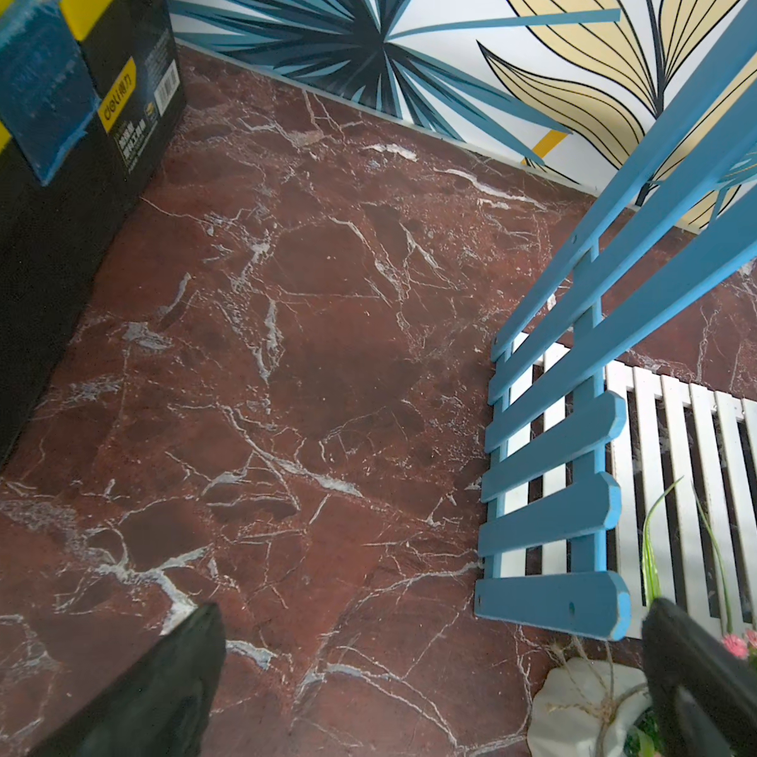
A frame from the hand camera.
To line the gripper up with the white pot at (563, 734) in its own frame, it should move 7.5 cm to the right and 19.6 cm down.
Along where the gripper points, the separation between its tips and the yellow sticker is 27.8 cm.
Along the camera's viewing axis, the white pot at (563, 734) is 24.5 cm out.
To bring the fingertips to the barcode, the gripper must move 21.2 cm to the left, 12.8 cm up and 33.7 cm forward.
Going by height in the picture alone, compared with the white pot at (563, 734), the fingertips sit higher.
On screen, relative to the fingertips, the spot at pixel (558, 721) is lower.
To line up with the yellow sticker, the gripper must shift left.
